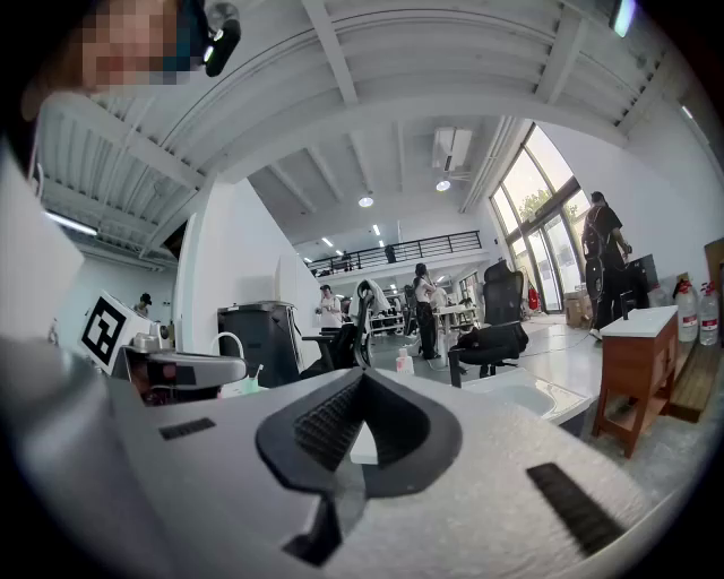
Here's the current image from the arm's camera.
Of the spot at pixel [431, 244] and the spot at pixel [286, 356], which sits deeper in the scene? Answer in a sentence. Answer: The spot at pixel [431, 244] lies farther out.
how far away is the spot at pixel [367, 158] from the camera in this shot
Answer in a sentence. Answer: The depth is 4.70 metres.
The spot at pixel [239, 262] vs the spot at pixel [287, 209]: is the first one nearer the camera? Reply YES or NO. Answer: YES
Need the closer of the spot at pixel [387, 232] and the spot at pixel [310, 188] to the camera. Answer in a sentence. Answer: The nearer one is the spot at pixel [310, 188].
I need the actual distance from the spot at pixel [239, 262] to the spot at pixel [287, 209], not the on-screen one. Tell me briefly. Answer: Estimated: 4.67 metres.
